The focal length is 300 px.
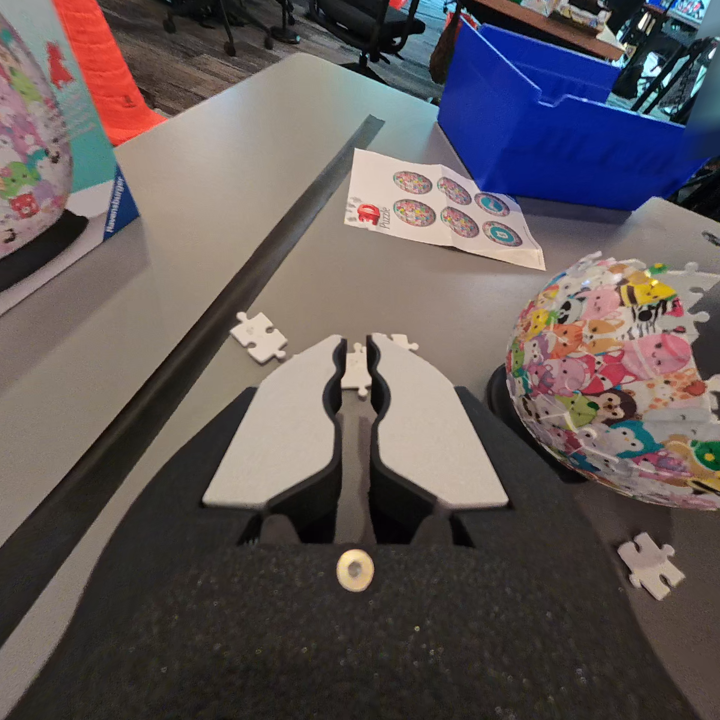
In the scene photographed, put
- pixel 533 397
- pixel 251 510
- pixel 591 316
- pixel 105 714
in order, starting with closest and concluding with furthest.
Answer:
pixel 105 714
pixel 251 510
pixel 591 316
pixel 533 397

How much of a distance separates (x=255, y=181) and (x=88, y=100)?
0.417ft

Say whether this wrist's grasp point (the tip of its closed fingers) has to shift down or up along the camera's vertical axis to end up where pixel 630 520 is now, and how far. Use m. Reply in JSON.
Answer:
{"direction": "down", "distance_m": 0.109}

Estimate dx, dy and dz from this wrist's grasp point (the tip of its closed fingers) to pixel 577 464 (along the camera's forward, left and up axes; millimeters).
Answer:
(1, -105, -60)

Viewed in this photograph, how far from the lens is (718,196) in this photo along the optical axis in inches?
82.34

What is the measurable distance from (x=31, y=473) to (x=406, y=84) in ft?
10.581

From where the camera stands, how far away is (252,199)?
266 mm

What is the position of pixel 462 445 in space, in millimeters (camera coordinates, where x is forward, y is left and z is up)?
(75, -26, -21)

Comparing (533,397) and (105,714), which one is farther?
(533,397)

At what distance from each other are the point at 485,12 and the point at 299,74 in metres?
1.292

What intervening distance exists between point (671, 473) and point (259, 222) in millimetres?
292

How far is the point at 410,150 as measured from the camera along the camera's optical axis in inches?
15.15

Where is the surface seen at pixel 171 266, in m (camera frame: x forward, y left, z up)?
(0.210, 0.131, 0.065)

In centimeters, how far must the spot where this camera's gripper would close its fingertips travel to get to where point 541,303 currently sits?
9.5

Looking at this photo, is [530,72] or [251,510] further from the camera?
[530,72]

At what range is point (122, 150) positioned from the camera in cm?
26.2

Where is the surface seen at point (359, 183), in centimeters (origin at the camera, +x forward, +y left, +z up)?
(31.7, 0.1, 18.5)

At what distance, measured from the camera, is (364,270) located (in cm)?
25.1

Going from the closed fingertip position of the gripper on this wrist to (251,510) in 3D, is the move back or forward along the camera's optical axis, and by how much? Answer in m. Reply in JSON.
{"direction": "back", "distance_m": 0.081}

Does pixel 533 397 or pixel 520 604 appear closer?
pixel 520 604

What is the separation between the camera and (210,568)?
49 millimetres

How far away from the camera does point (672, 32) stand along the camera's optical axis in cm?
304.5

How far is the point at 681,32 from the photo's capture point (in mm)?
2997

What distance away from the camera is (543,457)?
7.55 inches

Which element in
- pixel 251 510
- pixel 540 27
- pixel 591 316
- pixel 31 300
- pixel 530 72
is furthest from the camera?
pixel 540 27

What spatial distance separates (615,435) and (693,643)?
0.469 ft

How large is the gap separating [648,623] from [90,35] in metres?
1.950
